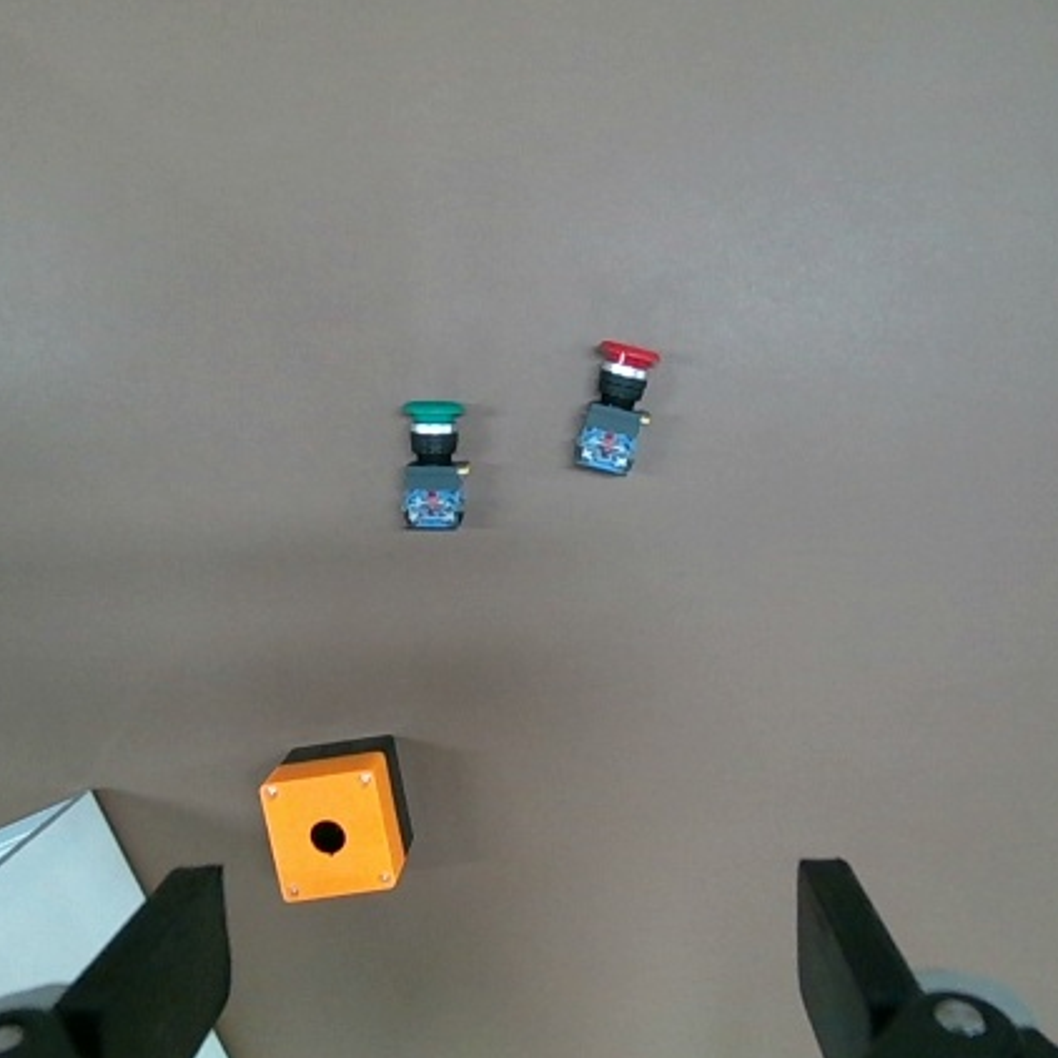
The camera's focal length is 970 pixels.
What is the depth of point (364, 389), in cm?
61.8
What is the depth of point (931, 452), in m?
0.616
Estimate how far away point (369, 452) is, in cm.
62.3
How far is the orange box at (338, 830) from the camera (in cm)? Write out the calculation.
True span ~ 9.5 cm
Edge pixels: (322, 746), (351, 894)
Apparent span = sqrt((351 - 322)**2 + (894 - 746)**2) = 151 px
Distance = focal length * true span / apparent span = 970 * 9.5 / 151 = 61.0 cm
